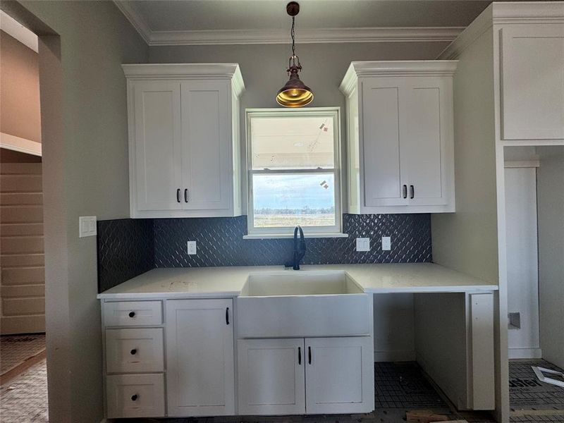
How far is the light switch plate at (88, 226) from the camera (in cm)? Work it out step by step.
Opposite edges: (87, 216), (87, 237)
Physical size ≈ 12.1 cm
Size in pixels = 237 − 216 = 21 px
Focal length ≈ 280 px
Depth = focal length × physical size ÷ size in pixels = 280 × 12.1 ÷ 21 = 161.3 cm
